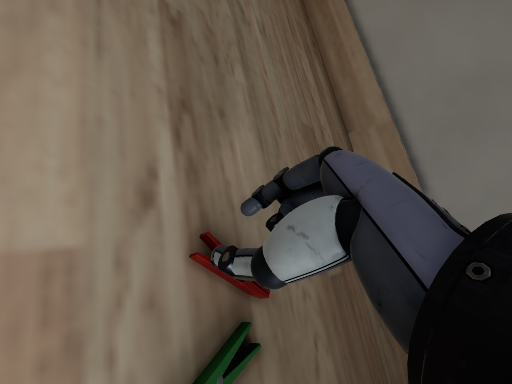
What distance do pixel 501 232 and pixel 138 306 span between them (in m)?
0.149

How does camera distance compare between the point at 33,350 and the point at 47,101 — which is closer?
the point at 33,350

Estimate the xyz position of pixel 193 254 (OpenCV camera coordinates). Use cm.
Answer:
(-4.2, 4.2, 15.8)

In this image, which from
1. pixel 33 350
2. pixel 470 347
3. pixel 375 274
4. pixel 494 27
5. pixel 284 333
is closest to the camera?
pixel 470 347

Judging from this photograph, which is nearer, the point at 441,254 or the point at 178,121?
the point at 441,254

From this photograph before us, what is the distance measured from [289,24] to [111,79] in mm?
496

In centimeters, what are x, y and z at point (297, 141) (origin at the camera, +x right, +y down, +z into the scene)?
(6.2, -7.5, 35.1)

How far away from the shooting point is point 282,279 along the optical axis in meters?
0.091

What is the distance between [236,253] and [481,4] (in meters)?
0.660

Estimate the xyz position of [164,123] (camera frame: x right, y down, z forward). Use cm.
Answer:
(-7.0, -5.3, 18.2)

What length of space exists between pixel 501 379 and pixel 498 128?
56.2 centimetres

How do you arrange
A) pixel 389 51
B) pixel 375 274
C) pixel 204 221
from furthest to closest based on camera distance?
pixel 389 51 > pixel 204 221 > pixel 375 274

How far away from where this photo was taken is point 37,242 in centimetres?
10.8

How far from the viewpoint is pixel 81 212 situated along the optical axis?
12.4cm

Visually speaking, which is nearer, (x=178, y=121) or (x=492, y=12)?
(x=178, y=121)

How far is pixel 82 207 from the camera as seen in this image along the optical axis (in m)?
0.125

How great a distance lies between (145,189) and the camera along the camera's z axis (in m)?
0.153

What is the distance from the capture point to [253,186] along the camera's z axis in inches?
9.36

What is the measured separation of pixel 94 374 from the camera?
107 millimetres

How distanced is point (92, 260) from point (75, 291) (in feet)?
0.049

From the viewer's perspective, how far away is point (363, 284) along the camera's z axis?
68 millimetres

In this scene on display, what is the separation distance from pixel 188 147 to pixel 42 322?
0.441ft

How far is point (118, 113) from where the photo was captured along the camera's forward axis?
6.18 inches
